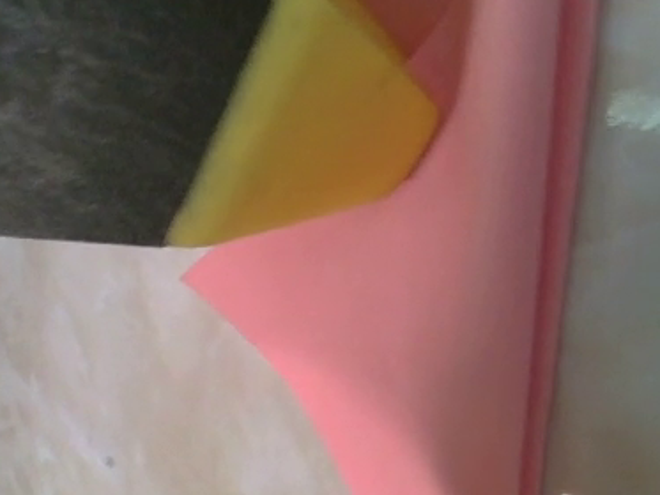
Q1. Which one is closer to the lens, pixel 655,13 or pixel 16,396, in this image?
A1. Comparing pixel 655,13 and pixel 16,396, the smaller distance from the camera belongs to pixel 655,13.

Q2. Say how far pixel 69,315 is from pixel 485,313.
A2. A string stretched from pixel 69,315 to pixel 485,313 would measure 12.7 centimetres.

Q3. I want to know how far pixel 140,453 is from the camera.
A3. From where the picture was taken, pixel 140,453 is about 17.3 centimetres away.

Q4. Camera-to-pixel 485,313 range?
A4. In camera coordinates, pixel 485,313 has a depth of 10.5 centimetres.

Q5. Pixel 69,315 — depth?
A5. From the viewpoint of this photo, pixel 69,315 is 18.8 centimetres away.

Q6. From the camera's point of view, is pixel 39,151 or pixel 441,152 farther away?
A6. Of pixel 441,152 and pixel 39,151, the more remote from the camera is pixel 441,152.

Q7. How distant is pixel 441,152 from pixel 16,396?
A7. Pixel 441,152 lies at a distance from pixel 16,396 of about 17.7 centimetres.

